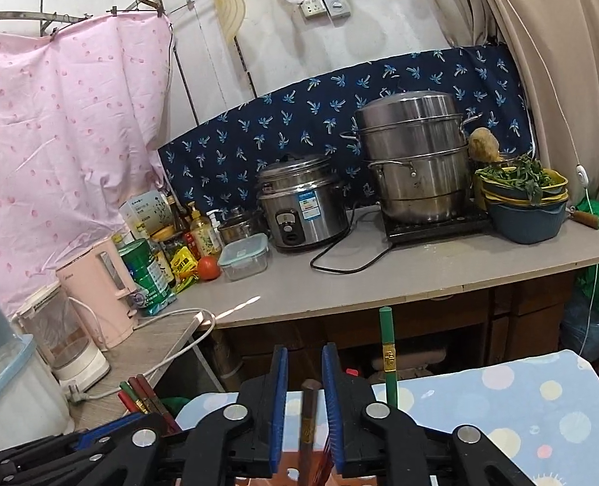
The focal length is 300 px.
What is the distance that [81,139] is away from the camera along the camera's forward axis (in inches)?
30.93

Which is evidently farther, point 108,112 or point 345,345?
point 108,112

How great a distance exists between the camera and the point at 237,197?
3.935ft

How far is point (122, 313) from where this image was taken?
641mm

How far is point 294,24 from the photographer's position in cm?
96.1

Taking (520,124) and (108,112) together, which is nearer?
(520,124)

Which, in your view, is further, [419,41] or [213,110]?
[213,110]

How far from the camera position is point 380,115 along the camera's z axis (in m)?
0.646

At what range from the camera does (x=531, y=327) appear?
0.607 m

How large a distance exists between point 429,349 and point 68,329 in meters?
1.122

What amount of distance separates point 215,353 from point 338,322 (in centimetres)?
36.2

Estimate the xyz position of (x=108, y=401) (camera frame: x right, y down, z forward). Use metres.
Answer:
(-0.356, 0.276, 0.407)

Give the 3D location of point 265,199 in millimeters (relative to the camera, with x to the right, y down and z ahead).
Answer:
(-97, -126, 856)

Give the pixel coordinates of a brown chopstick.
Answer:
(308, 420)

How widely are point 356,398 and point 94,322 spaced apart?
0.722 meters

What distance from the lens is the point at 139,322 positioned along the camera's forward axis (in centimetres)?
69.9

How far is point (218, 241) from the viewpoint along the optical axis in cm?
106.9

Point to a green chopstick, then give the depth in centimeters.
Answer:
(388, 357), 15.6 centimeters

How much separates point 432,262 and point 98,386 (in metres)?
0.762
